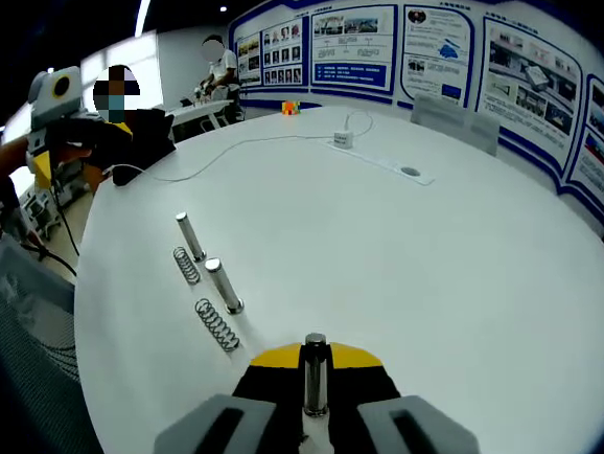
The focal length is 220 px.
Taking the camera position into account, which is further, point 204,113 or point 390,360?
point 204,113

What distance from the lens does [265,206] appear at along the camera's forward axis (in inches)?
11.65

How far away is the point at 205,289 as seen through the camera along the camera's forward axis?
0.192 m

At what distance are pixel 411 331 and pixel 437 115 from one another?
958mm

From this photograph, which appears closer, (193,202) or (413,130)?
(193,202)

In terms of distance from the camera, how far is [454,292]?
173 millimetres

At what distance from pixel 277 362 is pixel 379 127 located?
78.2 cm

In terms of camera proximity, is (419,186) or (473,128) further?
(473,128)

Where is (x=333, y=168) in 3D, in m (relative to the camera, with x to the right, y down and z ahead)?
(0.056, -0.105, 0.385)

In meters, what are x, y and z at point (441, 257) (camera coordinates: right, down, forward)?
(0.156, 0.033, 0.210)

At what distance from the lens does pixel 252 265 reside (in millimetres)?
215

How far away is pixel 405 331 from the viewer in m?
0.150

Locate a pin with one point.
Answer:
(314,378)

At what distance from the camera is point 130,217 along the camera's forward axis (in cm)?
30.7

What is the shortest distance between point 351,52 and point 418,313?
262.6 centimetres

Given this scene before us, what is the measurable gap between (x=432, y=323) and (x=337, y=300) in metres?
0.088

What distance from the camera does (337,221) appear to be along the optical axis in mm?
266

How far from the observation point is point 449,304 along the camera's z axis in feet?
0.535
